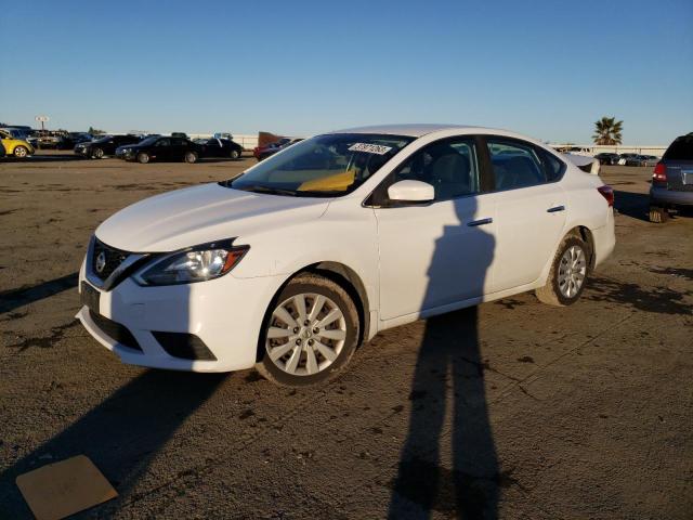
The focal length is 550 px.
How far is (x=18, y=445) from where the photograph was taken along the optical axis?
276cm

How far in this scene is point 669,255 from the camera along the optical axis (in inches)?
307

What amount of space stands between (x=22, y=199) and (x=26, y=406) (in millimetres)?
10405

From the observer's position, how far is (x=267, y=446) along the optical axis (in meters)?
2.84

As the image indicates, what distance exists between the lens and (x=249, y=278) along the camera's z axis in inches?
121

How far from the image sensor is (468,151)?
14.4ft

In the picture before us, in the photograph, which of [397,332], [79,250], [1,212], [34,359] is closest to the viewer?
[34,359]

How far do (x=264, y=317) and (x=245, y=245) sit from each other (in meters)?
0.44

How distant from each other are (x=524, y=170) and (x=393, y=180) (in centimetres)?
158

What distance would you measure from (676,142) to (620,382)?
8024mm

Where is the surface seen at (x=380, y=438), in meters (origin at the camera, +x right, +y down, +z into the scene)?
(0.18, 0.95, 2.93)

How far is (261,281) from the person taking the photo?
312cm

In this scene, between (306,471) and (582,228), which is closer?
(306,471)

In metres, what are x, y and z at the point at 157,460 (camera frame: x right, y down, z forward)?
(-0.92, 0.98, 2.68)

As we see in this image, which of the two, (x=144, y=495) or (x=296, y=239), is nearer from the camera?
(x=144, y=495)

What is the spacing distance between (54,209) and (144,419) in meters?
8.94

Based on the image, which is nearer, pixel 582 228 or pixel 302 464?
pixel 302 464

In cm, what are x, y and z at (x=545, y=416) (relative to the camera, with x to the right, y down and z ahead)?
(115, 91, 319)

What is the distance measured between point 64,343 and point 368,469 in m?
2.61

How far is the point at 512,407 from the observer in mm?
3281

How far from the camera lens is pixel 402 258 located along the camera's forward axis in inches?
147

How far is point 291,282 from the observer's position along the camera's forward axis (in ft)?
10.8

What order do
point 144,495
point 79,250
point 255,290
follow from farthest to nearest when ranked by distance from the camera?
point 79,250 → point 255,290 → point 144,495
